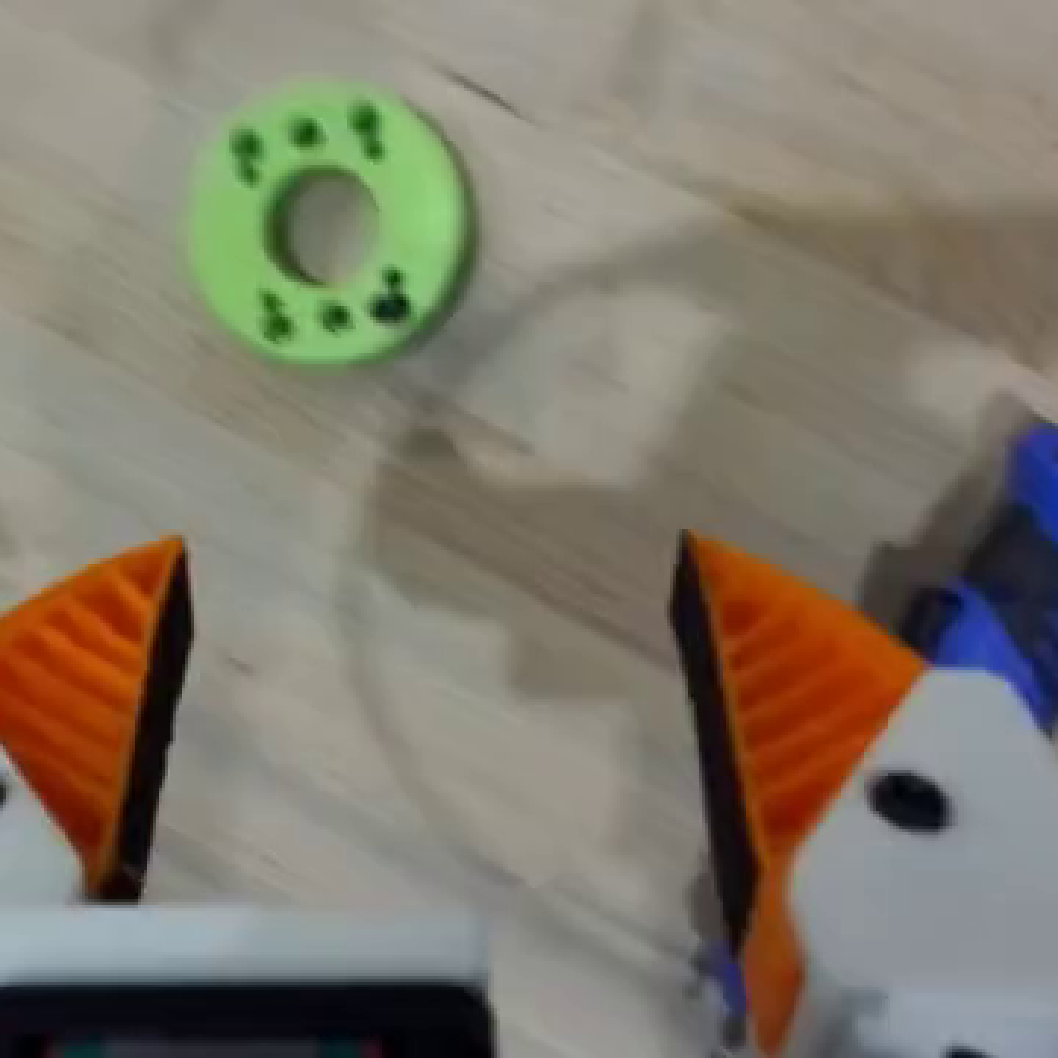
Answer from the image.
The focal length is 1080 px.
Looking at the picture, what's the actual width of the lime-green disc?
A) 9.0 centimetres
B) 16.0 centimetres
A)
